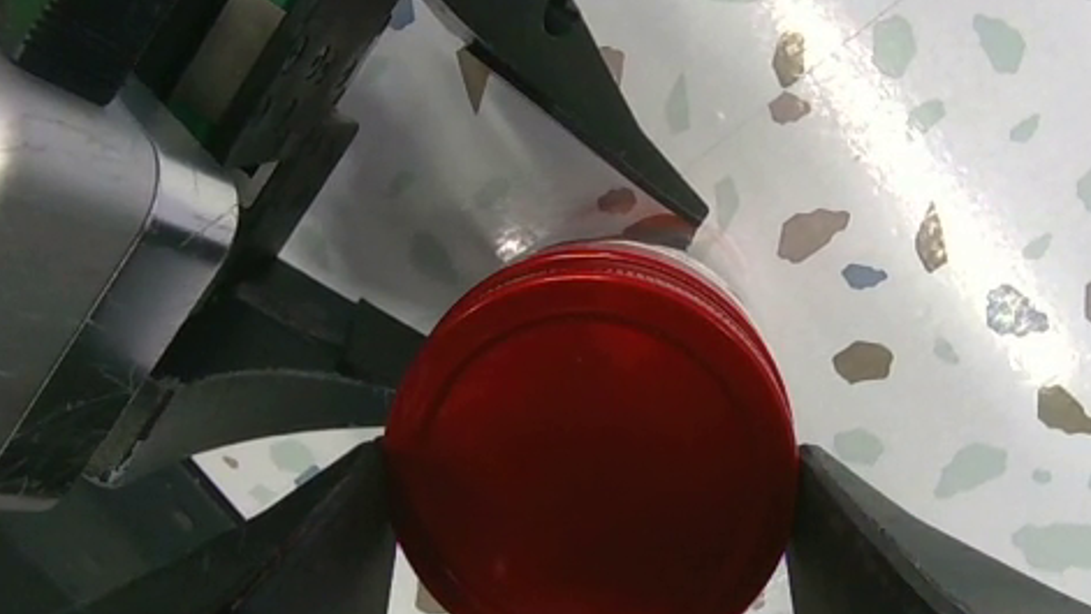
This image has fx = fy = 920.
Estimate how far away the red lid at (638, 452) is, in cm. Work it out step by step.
Real size ≈ 5.8 cm
Edges: (393, 482), (793, 434)
Apparent size = sqrt((793 - 393)^2 + (482 - 434)^2) = 403 px
Distance from the camera = focal length * real size / apparent size = 920 * 5.8 / 403 = 13.2 cm
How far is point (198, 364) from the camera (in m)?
0.155
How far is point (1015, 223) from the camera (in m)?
0.243
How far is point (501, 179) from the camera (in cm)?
25.3
